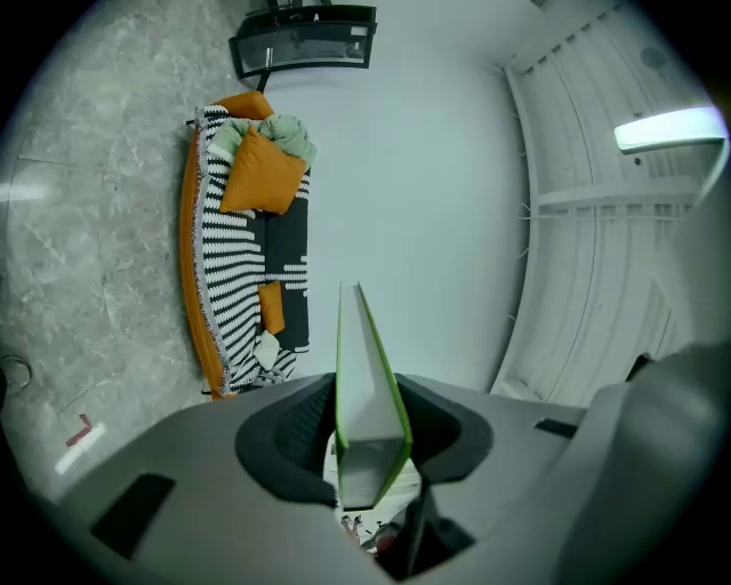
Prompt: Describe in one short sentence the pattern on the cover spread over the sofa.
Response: It has black and white stripes.

Prompt: I want to know how far the sofa near 233,263 is from the camera. Answer in inches. Just the number.
Response: 28.5

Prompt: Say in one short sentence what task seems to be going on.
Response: A gripper is holding a box-like item with green edges.

Prompt: how far between the point at 308,368 and the sofa near 233,263
Answer in inches. Just the number.
Response: 41.4

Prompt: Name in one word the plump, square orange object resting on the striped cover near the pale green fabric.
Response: Pillow

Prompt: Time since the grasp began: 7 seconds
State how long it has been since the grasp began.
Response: 7 seconds

